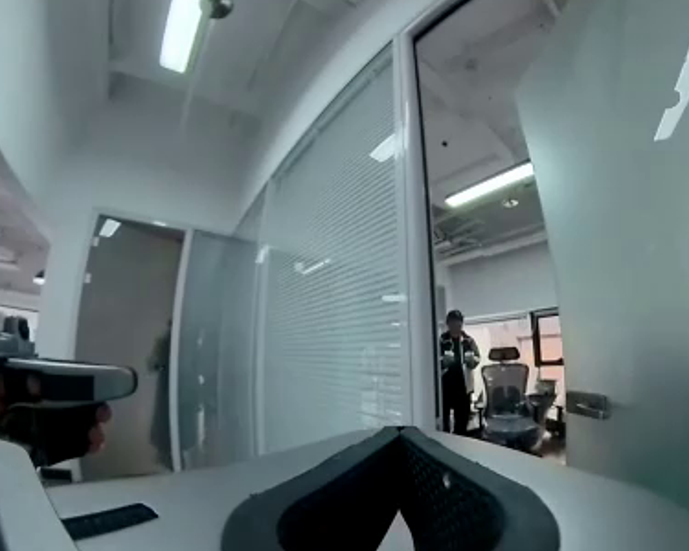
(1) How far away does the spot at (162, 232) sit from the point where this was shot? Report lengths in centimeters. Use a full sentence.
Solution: The spot at (162, 232) has a depth from the camera of 239.8 cm.
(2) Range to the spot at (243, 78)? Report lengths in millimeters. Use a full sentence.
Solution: The spot at (243, 78) lies at roughly 2319 mm from the camera.
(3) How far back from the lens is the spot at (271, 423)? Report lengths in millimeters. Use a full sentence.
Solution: The spot at (271, 423) has a depth from the camera of 1201 mm.
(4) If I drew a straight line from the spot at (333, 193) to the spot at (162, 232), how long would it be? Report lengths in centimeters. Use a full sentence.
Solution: The vector from the spot at (333, 193) to the spot at (162, 232) has a length of 214.8 cm.
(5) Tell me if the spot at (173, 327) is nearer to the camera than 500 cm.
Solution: Yes
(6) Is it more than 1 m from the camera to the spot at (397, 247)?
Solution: No
